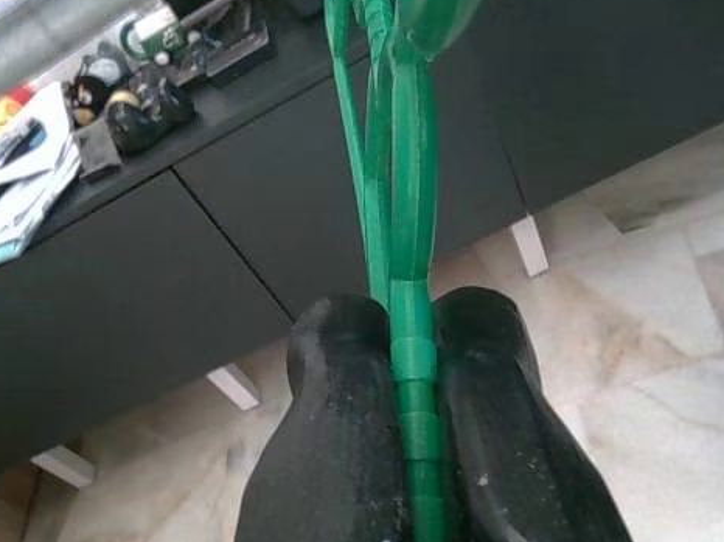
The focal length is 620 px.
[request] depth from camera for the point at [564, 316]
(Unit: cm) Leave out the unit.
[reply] 97.0
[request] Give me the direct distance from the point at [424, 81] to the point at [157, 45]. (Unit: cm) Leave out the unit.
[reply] 99.8
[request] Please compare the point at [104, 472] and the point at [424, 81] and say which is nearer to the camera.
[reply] point at [424, 81]
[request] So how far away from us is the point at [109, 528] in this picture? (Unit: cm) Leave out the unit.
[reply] 109.1
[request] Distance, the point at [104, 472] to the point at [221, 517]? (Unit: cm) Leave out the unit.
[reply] 33.3
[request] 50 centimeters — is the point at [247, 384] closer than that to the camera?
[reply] no
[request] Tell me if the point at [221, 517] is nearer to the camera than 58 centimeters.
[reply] no
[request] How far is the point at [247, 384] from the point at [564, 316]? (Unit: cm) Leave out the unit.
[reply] 55.4
